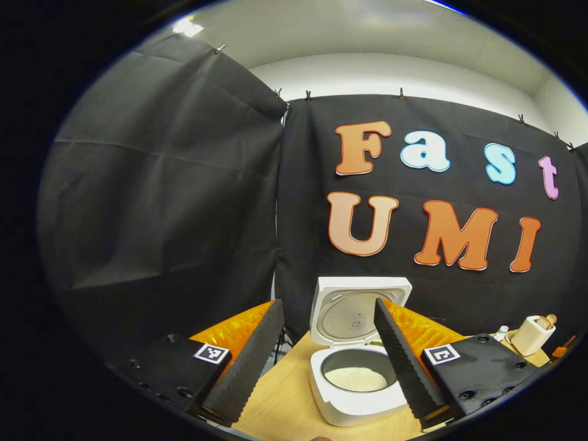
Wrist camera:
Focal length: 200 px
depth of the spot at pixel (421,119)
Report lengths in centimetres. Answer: 66.2 cm
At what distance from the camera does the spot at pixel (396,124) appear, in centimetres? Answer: 72.7 cm
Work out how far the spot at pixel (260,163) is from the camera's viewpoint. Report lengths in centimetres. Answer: 92.2 cm
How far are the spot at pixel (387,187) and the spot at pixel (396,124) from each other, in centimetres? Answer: 36.5 cm
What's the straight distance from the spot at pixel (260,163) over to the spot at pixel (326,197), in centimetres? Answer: 37.8 cm
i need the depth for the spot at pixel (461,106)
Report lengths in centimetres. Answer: 54.1 cm
